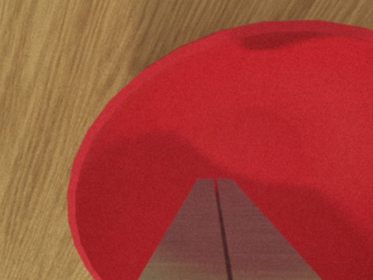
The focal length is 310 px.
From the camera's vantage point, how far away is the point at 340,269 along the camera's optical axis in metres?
0.168

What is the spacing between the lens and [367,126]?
14.4 cm

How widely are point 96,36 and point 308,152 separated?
0.121 meters

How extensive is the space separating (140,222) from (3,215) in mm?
90

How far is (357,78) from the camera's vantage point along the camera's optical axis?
12.7 cm

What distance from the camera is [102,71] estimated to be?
0.487 ft

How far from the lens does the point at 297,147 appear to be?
16.5cm

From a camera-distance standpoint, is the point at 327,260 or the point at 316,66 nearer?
the point at 316,66

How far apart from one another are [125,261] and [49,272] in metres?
0.091

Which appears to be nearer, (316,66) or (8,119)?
(316,66)

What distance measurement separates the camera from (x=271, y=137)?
16.2 cm

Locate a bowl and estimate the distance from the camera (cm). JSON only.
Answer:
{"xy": [257, 134], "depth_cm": 16.1}

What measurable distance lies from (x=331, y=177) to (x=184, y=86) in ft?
0.316

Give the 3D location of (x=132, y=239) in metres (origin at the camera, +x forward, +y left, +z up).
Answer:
(0.162, 0.028, -0.052)

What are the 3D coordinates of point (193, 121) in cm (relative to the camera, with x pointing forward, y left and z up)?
(15.6, -0.4, 0.9)

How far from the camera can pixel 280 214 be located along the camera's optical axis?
184 millimetres

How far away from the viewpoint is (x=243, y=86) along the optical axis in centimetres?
14.7
